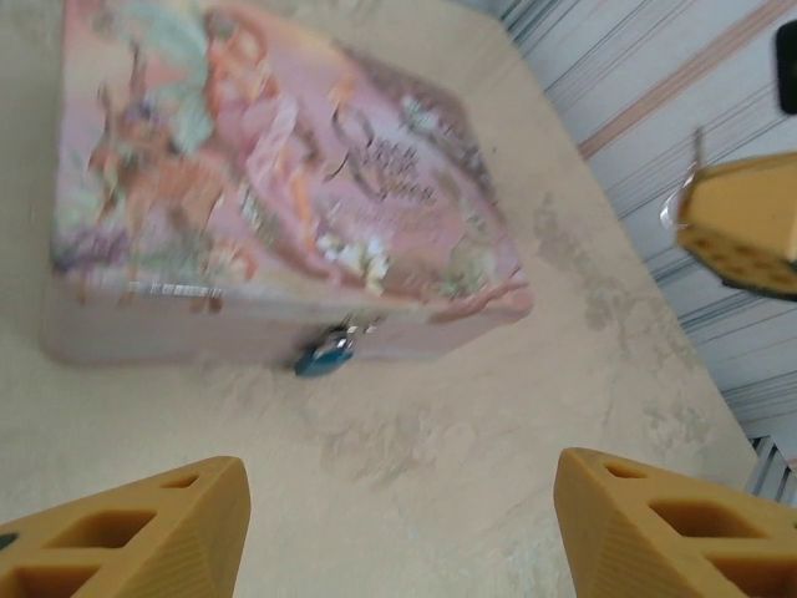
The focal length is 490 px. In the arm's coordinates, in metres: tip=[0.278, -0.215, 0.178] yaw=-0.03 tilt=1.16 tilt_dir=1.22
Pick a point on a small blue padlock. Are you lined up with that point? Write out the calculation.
Small blue padlock: at (326, 353)
Where the gripper would land if lowered vertically: (177, 561)
Offset right in the picture ≈ 0.038 m
Offset up in the picture ≈ 0.091 m
Picture right, in the arm's axes = (cos(yaw), sin(yaw)) = (cos(-0.03), sin(-0.03)) = (1.000, -0.030)
Picture up, in the arm's axes = (-sin(yaw), cos(yaw)) = (0.030, 1.000)
Move = offset right · picture right + offset up · picture up = 0.038 · (1.000, -0.030) + 0.091 · (0.030, 1.000) = (0.041, 0.090) m
Target = tip + move = (0.278, -0.215) + (0.041, 0.090) = (0.319, -0.125) m
Distance to move = √(0.041² + 0.090²) = 0.099 m
Lined up (within 0.02 m)? 0.099 ≥ 0.02, so no
